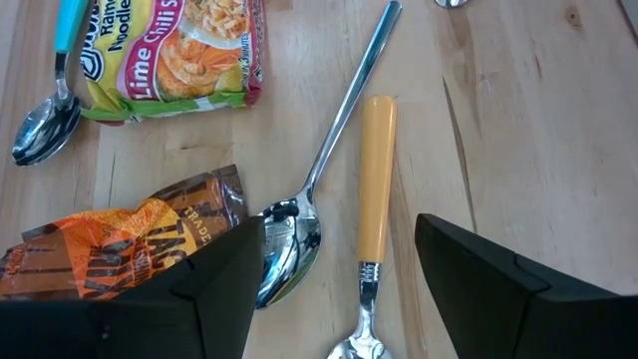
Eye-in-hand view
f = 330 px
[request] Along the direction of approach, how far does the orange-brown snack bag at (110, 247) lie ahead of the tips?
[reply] 57 mm
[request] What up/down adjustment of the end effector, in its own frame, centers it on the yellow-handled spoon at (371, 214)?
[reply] down by 23 mm
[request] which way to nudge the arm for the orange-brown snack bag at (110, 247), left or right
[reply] left
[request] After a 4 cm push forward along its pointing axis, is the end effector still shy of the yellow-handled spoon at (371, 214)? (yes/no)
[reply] yes
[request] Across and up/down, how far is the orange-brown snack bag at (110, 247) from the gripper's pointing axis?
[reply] left by 125 mm, then down by 43 mm
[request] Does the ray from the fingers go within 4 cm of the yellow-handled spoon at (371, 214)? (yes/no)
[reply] yes
